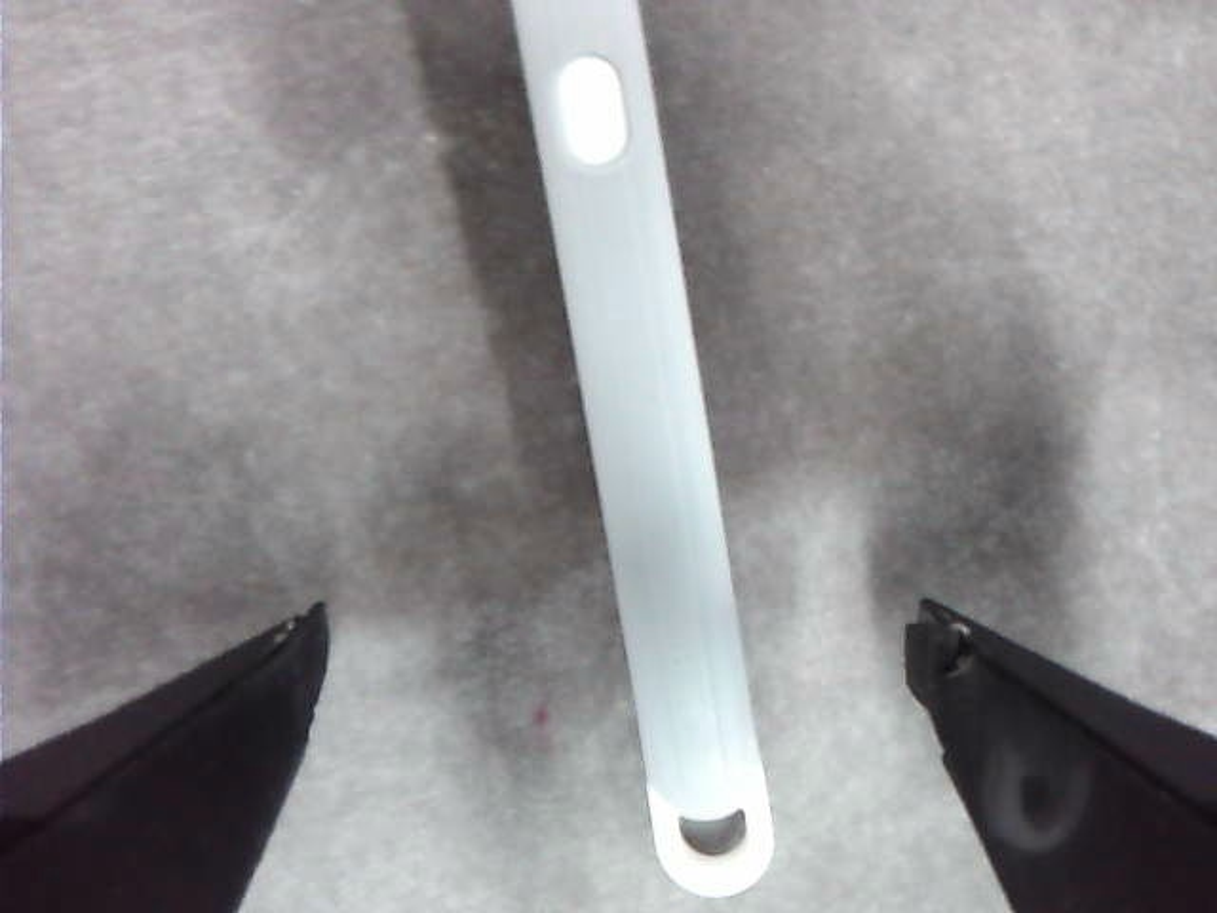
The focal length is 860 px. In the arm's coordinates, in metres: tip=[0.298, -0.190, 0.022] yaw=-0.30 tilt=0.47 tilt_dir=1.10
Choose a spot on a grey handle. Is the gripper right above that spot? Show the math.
Grey handle: pixel (637, 478)
Spot straight below the gripper: (622, 632)
Gap right in the picture ≈ 0.001 m
Gap up in the picture ≈ 0.022 m
Picture right, in the arm's axes = (cos(yaw), sin(yaw)) = (cos(-0.30), sin(-0.30)) = (0.955, -0.296)
Picture up, in the arm's axes = (-sin(yaw), cos(yaw)) = (0.296, 0.955)
Move = gap right × picture right + gap up × picture up = 0.001 × (0.955, -0.296) + 0.022 × (0.296, 0.955) = (0.007, 0.021) m
Target = tip + move = (0.298, -0.190) + (0.007, 0.021) = (0.305, -0.169) m
Length of the move = √(0.007² + 0.021²) = 0.022 m
Lined up (within 0.02 m)? 0.022 ≥ 0.02, so no
